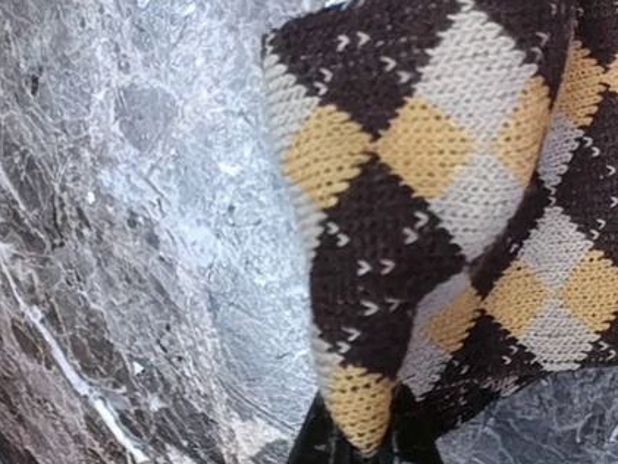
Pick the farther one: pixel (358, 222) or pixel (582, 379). pixel (582, 379)
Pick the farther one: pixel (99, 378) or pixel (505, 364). pixel (99, 378)
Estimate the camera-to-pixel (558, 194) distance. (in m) 0.082 metres
